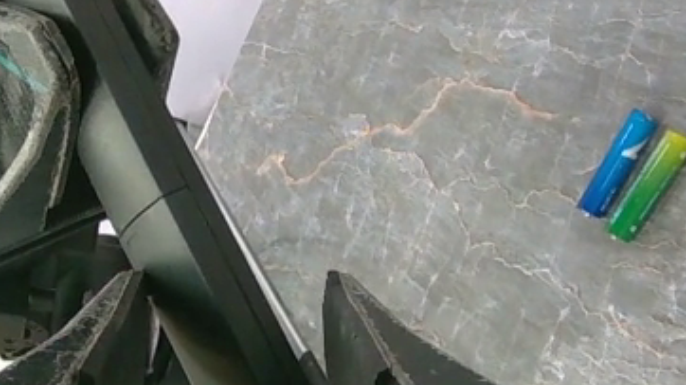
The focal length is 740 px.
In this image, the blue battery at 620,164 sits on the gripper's right.
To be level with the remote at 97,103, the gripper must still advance 2.0 cm.
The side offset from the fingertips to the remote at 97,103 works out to 2.5 cm left.
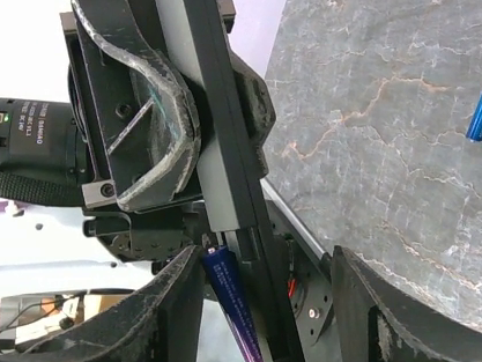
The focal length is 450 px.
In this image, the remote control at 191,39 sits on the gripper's left.
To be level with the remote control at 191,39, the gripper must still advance 2.8 cm.
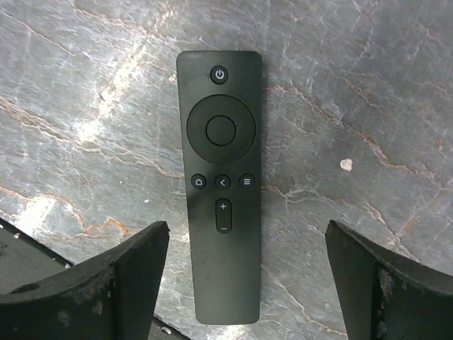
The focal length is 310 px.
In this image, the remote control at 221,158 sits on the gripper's left.
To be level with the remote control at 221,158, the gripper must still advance 2.5 cm.
